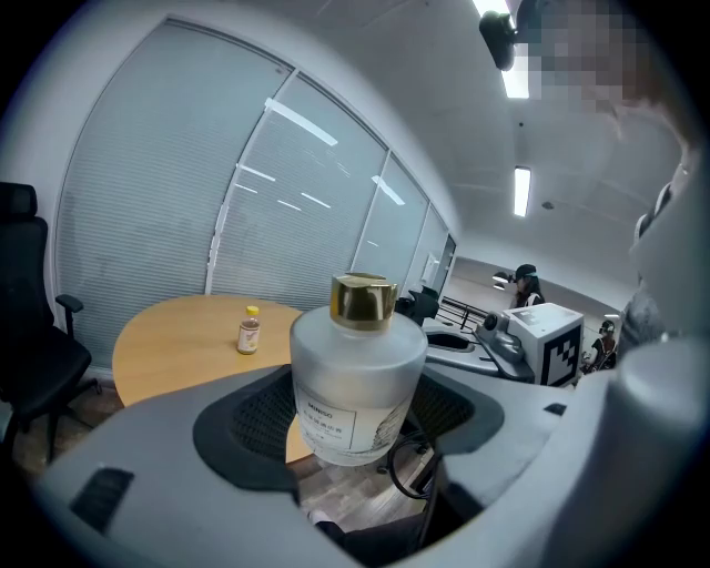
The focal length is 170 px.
* **foreground pick, the spot at x=457, y=265 vs the spot at x=429, y=233:** spot at x=429, y=233
* **deeper of the spot at x=426, y=277 and the spot at x=293, y=235:** spot at x=426, y=277
* **the spot at x=464, y=189 distance from viewpoint (m):** 2.88
* **deeper object, the spot at x=324, y=288 vs the spot at x=311, y=361:** spot at x=324, y=288
* **spatial distance the spot at x=426, y=277 to the spot at x=464, y=189 (m):** 2.16
* **line length the spot at x=324, y=288 to the spot at x=457, y=265 (m):** 4.11
